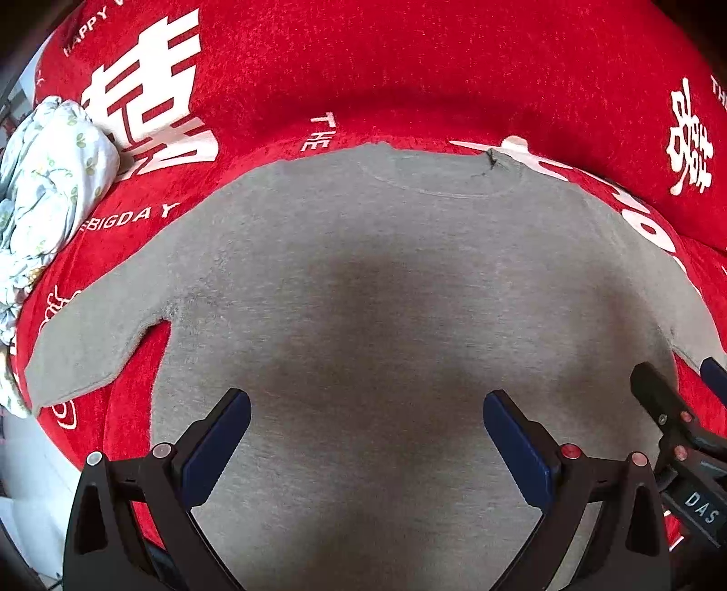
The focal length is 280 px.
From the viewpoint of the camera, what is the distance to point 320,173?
9.53 inches

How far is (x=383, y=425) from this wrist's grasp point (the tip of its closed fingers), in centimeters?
3.1

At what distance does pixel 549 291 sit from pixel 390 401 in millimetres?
137

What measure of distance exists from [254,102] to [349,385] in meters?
0.352

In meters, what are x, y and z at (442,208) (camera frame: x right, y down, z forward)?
(0.062, -0.082, 0.213)

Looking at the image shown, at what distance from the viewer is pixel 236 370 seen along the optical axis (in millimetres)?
155

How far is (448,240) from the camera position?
19.6cm

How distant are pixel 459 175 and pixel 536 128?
0.146m

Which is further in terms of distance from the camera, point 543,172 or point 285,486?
point 543,172

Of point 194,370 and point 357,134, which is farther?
point 357,134

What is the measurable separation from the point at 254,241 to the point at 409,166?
0.531 feet

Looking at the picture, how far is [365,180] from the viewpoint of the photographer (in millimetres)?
234

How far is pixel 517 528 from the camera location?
111 millimetres

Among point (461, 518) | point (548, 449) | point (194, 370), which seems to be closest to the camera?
point (548, 449)

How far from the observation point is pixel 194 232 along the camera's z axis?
221mm

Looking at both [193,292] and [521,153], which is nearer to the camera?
[193,292]

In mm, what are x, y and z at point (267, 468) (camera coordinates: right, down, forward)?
(-57, 91, 136)

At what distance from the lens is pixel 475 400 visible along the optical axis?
14.4cm

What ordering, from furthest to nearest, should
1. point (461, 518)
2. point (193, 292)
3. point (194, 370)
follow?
point (193, 292)
point (194, 370)
point (461, 518)

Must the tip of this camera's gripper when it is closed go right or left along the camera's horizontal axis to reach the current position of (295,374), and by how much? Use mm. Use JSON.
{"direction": "left", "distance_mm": 41}

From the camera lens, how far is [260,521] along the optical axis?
0.399 ft

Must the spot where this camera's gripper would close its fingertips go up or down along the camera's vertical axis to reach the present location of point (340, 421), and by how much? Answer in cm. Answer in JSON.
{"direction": "down", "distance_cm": 2.5}

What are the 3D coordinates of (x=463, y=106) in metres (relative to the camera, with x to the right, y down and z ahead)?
(0.111, -0.232, 0.244)

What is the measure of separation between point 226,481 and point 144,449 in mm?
91

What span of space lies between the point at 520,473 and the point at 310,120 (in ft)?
1.335

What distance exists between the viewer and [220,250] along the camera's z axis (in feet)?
0.669

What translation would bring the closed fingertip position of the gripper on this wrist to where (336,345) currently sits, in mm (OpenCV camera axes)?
(-17, -14, 32)
